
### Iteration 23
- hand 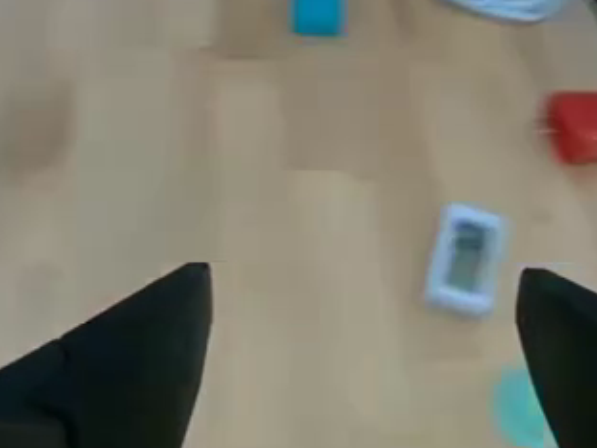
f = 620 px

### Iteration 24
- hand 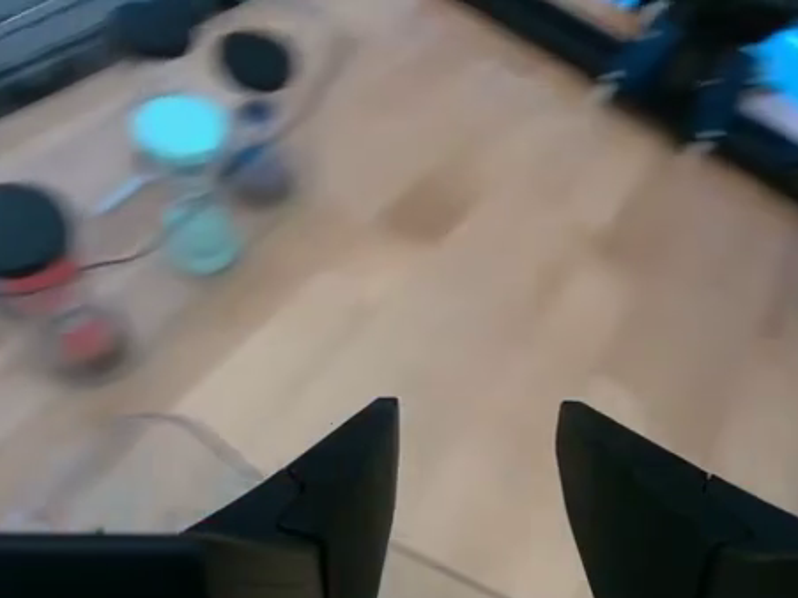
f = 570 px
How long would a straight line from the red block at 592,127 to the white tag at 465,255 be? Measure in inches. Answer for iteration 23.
5 in
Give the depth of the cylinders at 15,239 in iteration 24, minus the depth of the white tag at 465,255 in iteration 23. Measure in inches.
-5 in
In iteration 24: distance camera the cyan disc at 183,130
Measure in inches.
11 in
